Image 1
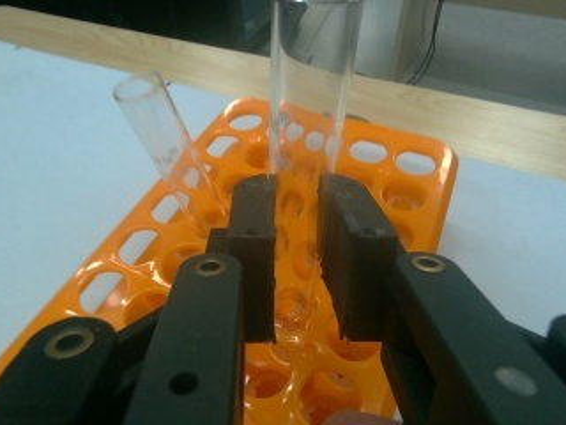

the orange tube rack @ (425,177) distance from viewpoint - 0.174 m
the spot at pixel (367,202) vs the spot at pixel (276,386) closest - the spot at pixel (367,202)
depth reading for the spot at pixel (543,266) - 0.199 m
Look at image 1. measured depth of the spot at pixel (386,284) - 0.081 m
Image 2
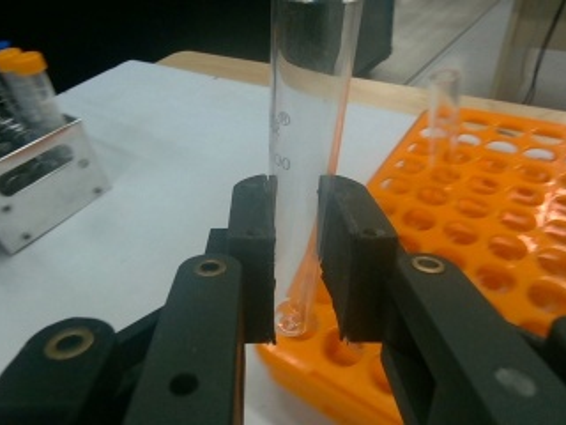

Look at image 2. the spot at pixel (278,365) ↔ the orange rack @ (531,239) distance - 0.143 m
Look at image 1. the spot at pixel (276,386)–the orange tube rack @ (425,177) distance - 0.110 m
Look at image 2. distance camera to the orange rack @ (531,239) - 0.200 m
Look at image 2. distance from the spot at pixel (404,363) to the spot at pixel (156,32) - 0.896 m
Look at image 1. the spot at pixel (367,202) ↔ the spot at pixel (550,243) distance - 0.171 m
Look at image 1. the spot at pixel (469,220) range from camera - 0.220 m
